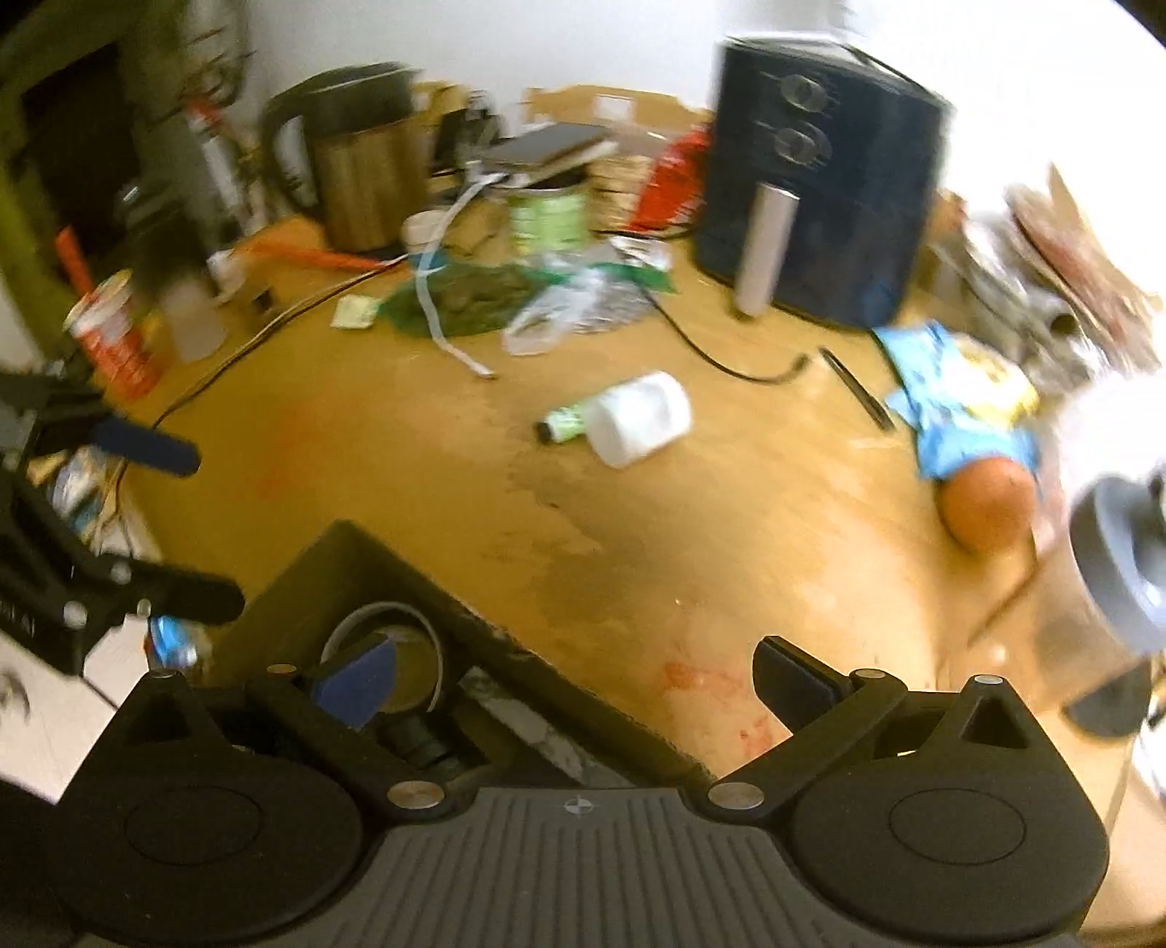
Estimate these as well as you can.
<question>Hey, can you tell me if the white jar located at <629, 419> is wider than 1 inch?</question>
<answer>yep</answer>
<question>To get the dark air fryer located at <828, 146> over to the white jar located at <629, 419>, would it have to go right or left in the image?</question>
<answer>left</answer>
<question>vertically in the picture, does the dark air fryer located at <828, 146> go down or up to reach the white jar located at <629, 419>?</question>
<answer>down</answer>
